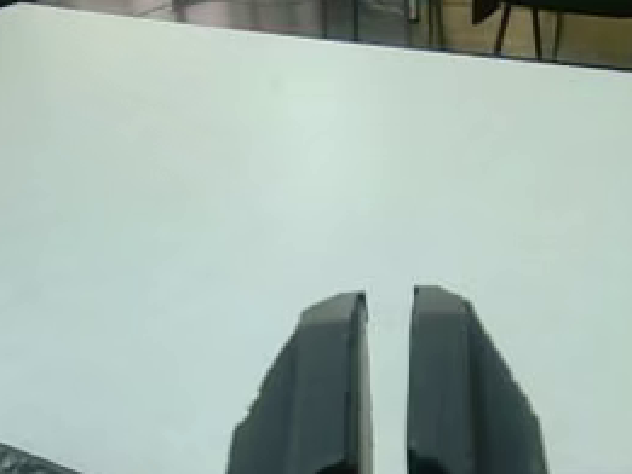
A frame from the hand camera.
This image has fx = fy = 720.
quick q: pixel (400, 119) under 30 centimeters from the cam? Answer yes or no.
no
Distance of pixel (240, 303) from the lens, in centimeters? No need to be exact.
36
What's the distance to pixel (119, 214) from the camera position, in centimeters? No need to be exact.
46
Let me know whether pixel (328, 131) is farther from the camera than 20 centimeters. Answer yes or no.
yes
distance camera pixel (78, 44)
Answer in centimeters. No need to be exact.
81
